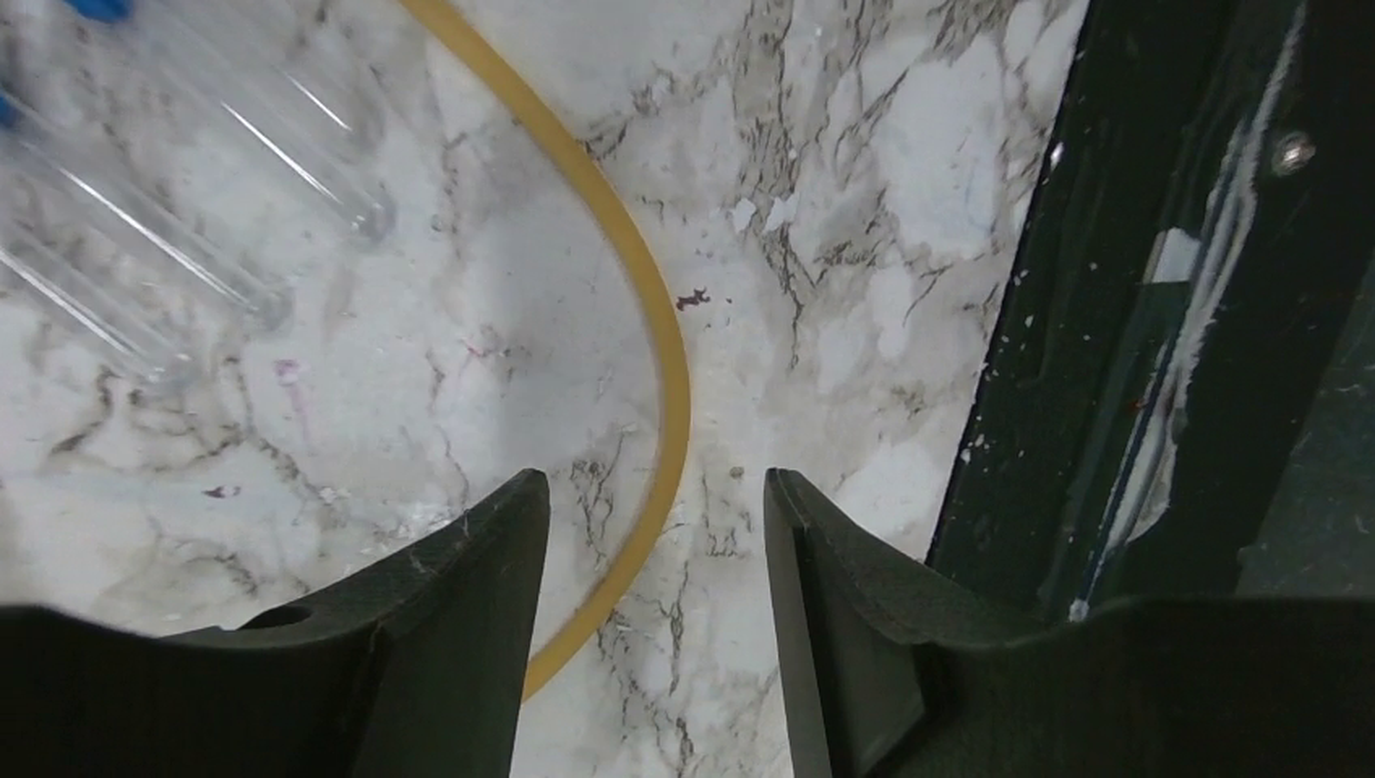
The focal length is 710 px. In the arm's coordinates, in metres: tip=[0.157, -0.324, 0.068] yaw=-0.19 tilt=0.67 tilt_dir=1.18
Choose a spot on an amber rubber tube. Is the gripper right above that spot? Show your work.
Amber rubber tube: at (675, 428)
Spot straight below the gripper: (637, 425)
Offset right in the picture ≈ 0.011 m
Offset up in the picture ≈ -0.002 m
Picture right, in the arm's axes = (cos(yaw), sin(yaw)) = (cos(-0.19), sin(-0.19)) = (0.982, -0.189)
Picture up, in the arm's axes = (-sin(yaw), cos(yaw)) = (0.189, 0.982)
Move = offset right · picture right + offset up · picture up = 0.011 · (0.982, -0.189) + (-0.002) · (0.189, 0.982) = (0.010, -0.004) m
Target = tip + move = (0.157, -0.324) + (0.010, -0.004) = (0.167, -0.328) m
Distance to move = √(0.010² + (-0.004)²) = 0.011 m
Lined up (within 0.02 m)? 0.011 < 0.02, so yes
